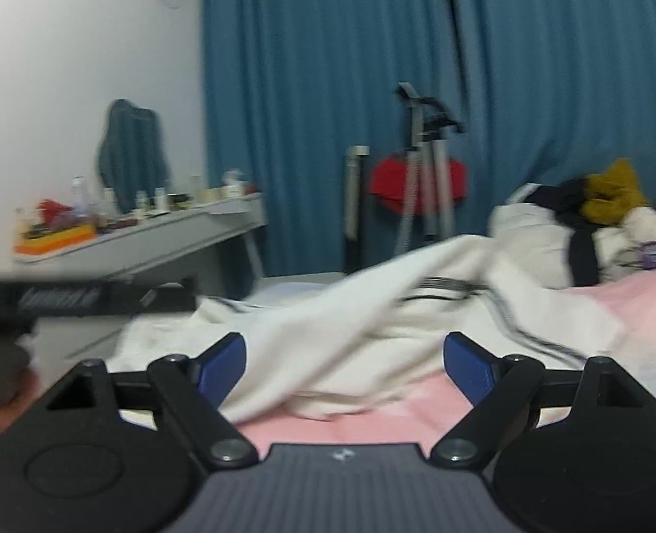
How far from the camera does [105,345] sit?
1163 mm

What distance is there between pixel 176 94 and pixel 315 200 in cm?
100.4

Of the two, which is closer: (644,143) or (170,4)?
(644,143)

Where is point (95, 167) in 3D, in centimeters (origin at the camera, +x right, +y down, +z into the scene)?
(-107.1, -44.5, 151.2)

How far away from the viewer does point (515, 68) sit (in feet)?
4.066

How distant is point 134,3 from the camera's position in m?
1.469

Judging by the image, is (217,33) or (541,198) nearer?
(541,198)

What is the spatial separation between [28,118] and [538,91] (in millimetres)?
2052

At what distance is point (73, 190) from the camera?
56.09 inches

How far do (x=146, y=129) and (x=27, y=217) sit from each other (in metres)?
0.771

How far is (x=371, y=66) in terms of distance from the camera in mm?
1535

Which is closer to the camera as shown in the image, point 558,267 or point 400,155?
point 558,267

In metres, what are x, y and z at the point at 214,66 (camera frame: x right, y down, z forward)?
(-0.644, -1.109, 1.908)

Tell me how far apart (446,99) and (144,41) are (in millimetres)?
1521

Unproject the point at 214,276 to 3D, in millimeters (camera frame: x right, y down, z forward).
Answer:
(-622, 55, 2081)

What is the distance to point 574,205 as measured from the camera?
1.147 m

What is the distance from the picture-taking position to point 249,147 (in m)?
1.940

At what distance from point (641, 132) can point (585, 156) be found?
0.279m

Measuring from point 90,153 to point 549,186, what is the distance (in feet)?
6.413

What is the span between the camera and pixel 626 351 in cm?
40.2

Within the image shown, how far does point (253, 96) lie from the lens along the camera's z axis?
184.4 centimetres
